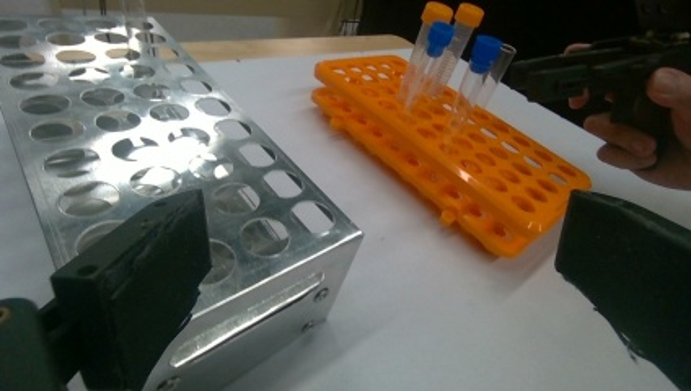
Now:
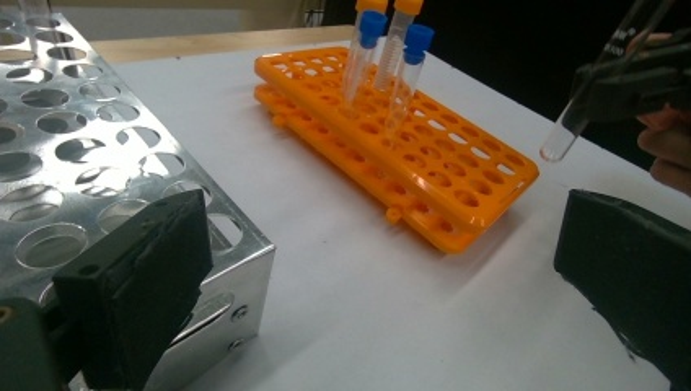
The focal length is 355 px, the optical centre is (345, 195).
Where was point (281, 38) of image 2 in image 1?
[327, 45]
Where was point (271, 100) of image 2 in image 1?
[327, 103]
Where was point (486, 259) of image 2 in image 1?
[536, 266]
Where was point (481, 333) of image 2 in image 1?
[535, 335]
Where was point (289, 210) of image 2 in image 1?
[347, 207]
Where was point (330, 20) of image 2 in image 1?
[366, 30]
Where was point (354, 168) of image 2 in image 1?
[409, 171]
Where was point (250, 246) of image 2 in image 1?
[342, 231]
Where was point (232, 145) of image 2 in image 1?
[291, 144]
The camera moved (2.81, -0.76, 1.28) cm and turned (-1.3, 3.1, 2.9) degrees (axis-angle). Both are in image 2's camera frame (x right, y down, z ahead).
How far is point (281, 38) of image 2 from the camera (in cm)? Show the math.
In image 1: (327, 45)
Lens distortion: small
With the camera's turn undone = (327, 45) rotated by (1.3, -3.1, -2.9) degrees = (300, 36)
Disparity in x = 300 - 281 = 19 px
Pixels from centre = 300 - 345 = -45 px
Depth = (focal length * move right - pixels from centre * move ahead) / disparity = (355 * 2.81 - (-45) * 1.28) / 19 = (997.55 - (-57.6)) / 19 = 1055.15 / 19 = 55.5 cm
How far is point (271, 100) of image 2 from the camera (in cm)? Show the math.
In image 1: (327, 103)
Lens distortion: small
With the camera's turn undone = (327, 103) rotated by (1.3, -3.1, -2.9) degrees = (303, 95)
Disparity in x = 303 - 271 = 32 px
Pixels from centre = 303 - 345 = -42 px
Depth = (focal length * move right - pixels from centre * move ahead) / disparity = (355 * 2.81 - (-42) * 1.28) / 32 = (997.55 - (-53.76)) / 32 = 1051.31 / 32 = 32.9 cm
